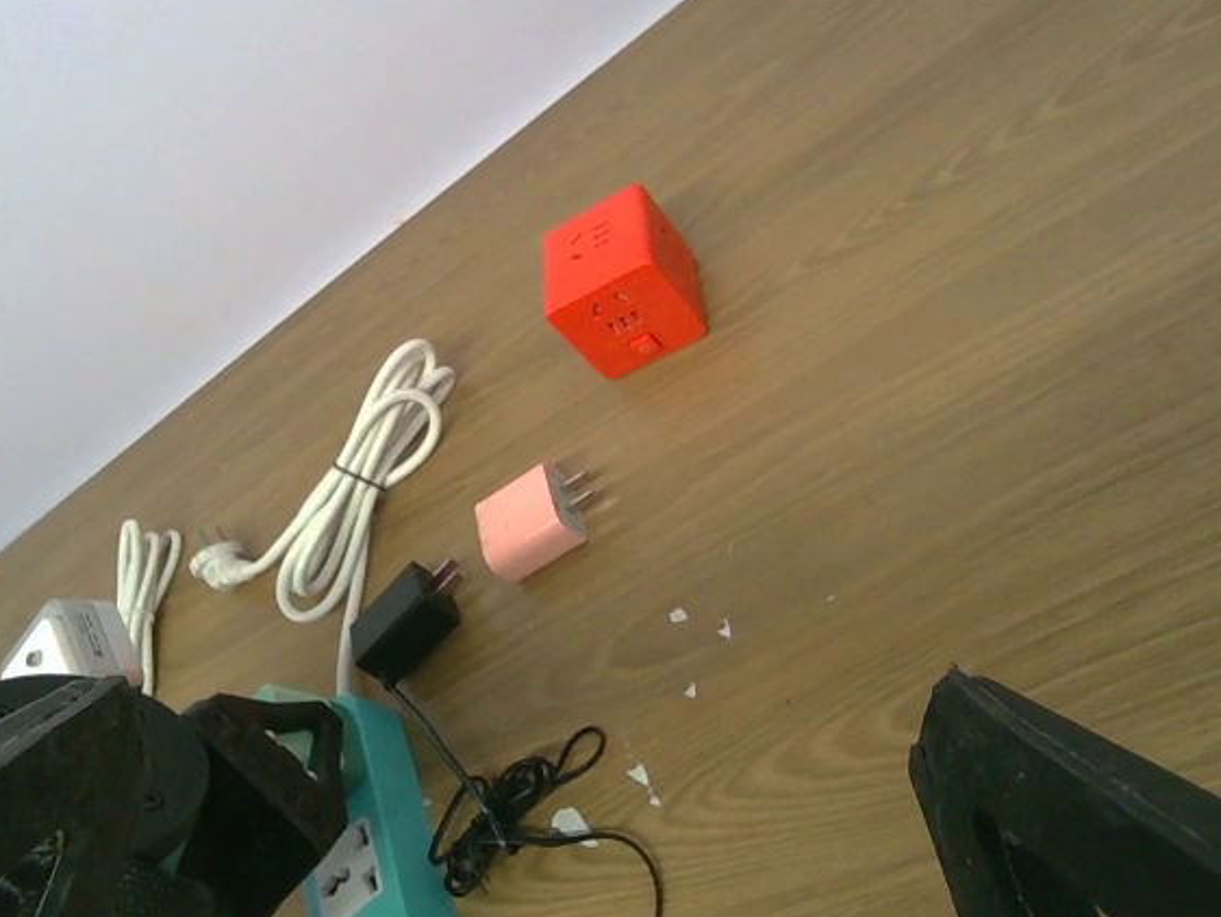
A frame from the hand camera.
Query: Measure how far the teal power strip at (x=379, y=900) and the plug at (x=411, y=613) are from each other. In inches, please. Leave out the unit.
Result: 4.8
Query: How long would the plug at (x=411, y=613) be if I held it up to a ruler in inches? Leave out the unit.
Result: 2.6
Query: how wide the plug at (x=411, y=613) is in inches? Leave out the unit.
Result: 1.4
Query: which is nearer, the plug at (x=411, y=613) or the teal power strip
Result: teal power strip
